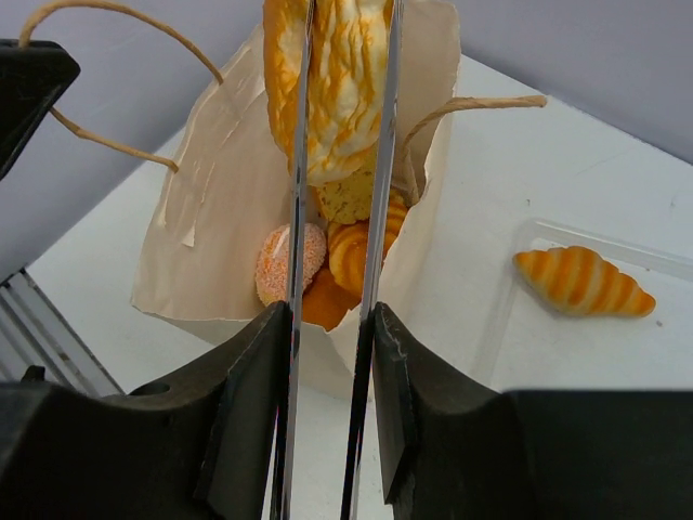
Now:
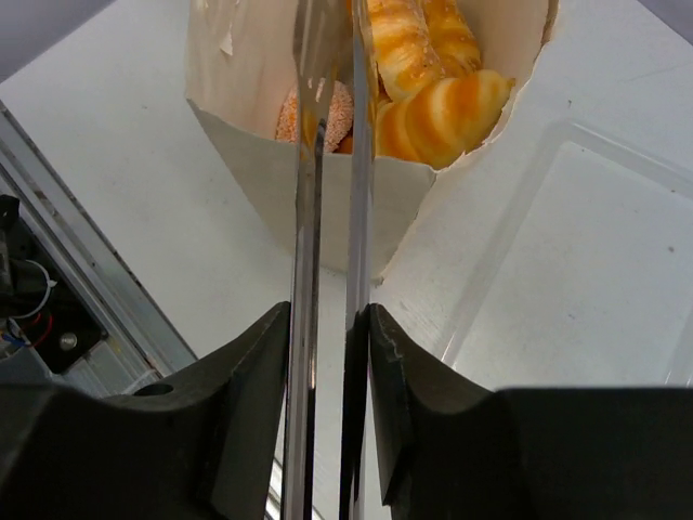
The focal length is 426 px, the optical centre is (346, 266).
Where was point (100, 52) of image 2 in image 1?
[113, 223]
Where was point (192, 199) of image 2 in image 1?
[197, 343]
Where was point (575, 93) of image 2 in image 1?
[533, 192]
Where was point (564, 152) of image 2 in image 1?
[534, 247]
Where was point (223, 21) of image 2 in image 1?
[188, 222]
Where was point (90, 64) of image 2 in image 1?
[105, 235]
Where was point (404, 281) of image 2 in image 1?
hidden
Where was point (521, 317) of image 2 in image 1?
hidden
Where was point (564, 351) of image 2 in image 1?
hidden
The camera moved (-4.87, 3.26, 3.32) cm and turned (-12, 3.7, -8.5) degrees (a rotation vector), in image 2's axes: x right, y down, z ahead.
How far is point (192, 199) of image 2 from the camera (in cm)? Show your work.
Match in image 1: (197, 343)
Lens distortion: small
With the camera's turn undone = (197, 343) rotated by (12, -3.7, 8.5) degrees = (164, 229)
Shift in y = 229 - 199 = 30 px
Pixels from centre = 229 - 266 = -37 px
Depth = (focal length × move down - pixels from centre × move ahead) / shift = (426 × 3.26 - (-37) × 3.32) / 30 = (1388.76 - (-122.84)) / 30 = 1511.6 / 30 = 50.4 cm
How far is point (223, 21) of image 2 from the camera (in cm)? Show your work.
Match in image 1: (188, 222)
Lens distortion: small
With the camera's turn undone = (188, 222) rotated by (12, -3.7, 8.5) degrees = (163, 99)
Shift in y = 99 - 21 = 78 px
Pixels from centre = 99 - 266 = -167 px
Depth = (focal length × move down - pixels from centre × move ahead) / shift = (426 × 3.26 - (-167) × 3.32) / 78 = (1388.76 - (-554.44)) / 78 = 1943.2 / 78 = 24.9 cm
